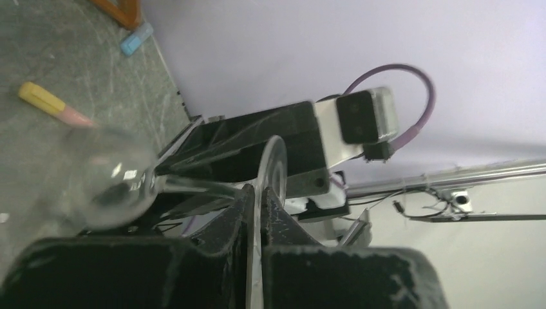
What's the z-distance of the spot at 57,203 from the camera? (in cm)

34.6 cm

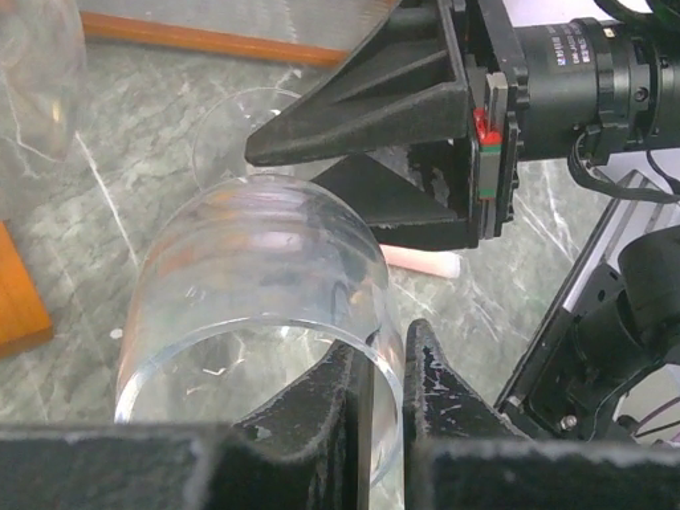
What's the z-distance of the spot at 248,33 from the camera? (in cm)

55.2 cm

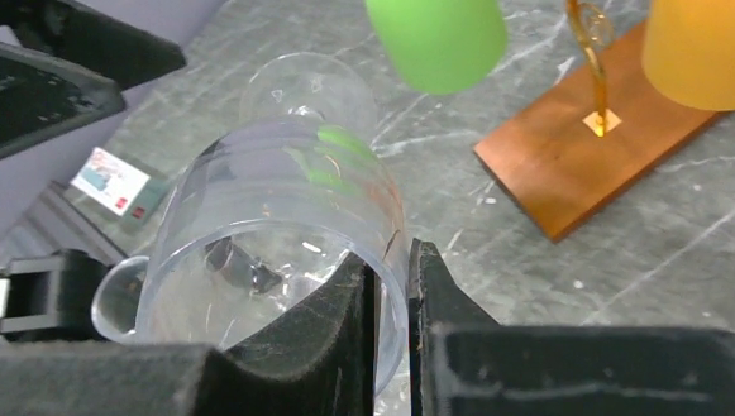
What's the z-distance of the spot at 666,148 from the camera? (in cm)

44.2 cm

